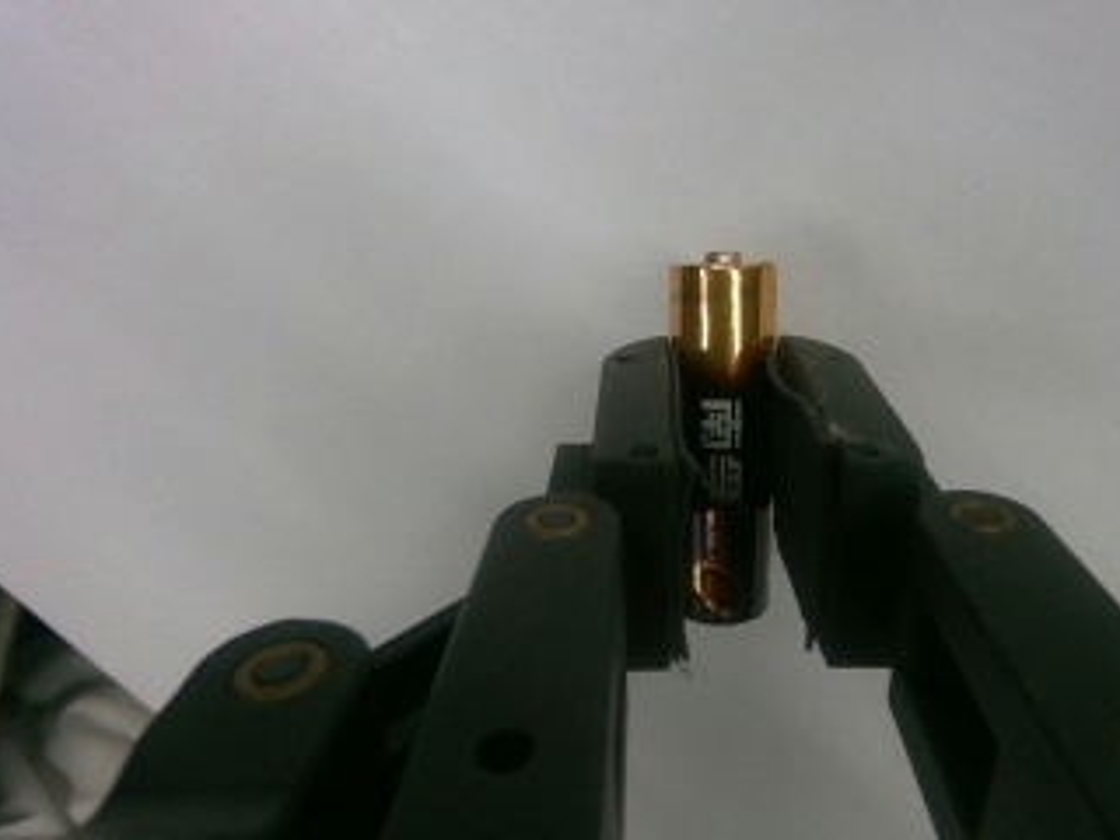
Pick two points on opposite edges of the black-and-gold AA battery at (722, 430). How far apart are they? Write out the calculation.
Actual size ~ 4.4 cm
Opposite edges: (722, 253), (722, 621)
Apparent size = 621 - 253 = 368 px
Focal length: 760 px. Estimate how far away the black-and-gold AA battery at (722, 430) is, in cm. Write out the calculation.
Distance from the camera = focal length * actual size / apparent size = 760 * 4.4 / 368 = 9.1 cm
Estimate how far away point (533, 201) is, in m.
0.123
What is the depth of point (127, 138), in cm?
12.9
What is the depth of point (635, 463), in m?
0.075
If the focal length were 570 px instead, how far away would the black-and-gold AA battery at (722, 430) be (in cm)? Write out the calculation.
Distance from the camera = focal length * actual size / apparent size = 570 * 4.4 / 368 = 6.8 cm
